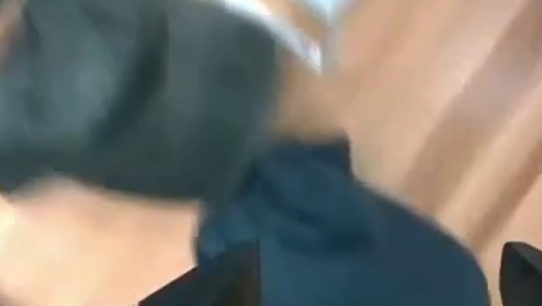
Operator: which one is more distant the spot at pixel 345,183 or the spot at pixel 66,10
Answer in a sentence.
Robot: Of the spot at pixel 345,183 and the spot at pixel 66,10, the camera is farther from the spot at pixel 66,10.
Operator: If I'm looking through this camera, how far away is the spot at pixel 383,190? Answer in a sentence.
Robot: The distance from the camera to the spot at pixel 383,190 is 0.401 m.
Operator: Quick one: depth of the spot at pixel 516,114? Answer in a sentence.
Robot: The distance between the camera and the spot at pixel 516,114 comes out to 0.397 m.
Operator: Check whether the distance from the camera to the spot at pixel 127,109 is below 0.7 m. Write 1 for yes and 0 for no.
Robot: 1
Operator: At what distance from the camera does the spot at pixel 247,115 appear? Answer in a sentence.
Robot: The camera depth at the spot at pixel 247,115 is 0.376 m.
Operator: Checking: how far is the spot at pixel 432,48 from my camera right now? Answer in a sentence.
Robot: The distance between the lens and the spot at pixel 432,48 is 0.407 m.
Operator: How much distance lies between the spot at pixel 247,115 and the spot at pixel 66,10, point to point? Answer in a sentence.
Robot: The direct distance between the spot at pixel 247,115 and the spot at pixel 66,10 works out to 0.150 m.
